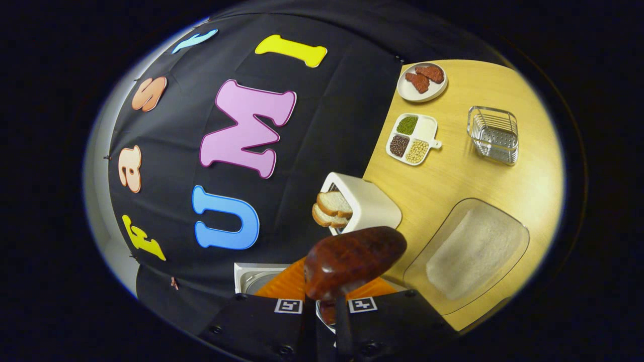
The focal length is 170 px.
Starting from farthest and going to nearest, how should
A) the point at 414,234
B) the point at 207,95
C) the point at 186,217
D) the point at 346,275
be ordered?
the point at 186,217
the point at 207,95
the point at 414,234
the point at 346,275

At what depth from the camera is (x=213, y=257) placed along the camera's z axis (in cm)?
57.8

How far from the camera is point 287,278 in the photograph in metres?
0.09

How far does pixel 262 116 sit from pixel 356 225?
50.8cm

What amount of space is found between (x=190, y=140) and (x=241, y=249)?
0.58m

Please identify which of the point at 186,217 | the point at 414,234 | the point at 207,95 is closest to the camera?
the point at 414,234

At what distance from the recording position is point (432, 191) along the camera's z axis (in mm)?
327

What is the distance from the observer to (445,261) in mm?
233

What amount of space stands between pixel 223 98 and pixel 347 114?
50.1cm

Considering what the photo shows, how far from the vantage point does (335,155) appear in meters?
0.64

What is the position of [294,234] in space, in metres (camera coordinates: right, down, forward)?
(-0.132, 0.255, 0.698)

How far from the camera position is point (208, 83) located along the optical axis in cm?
38.6

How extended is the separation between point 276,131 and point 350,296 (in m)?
0.58

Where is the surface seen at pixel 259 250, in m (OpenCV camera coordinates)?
(-0.298, 0.350, 0.663)

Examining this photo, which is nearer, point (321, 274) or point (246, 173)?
point (321, 274)

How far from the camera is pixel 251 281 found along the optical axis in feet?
1.07

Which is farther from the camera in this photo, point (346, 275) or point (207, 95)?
point (207, 95)

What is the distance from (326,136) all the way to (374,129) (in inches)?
8.82

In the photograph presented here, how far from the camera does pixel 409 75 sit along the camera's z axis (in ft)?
1.21

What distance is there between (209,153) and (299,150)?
35.4cm

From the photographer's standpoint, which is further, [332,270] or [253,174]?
[253,174]

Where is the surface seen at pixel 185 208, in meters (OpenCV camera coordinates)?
(-0.585, 0.114, 0.491)

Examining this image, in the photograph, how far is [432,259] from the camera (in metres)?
0.26
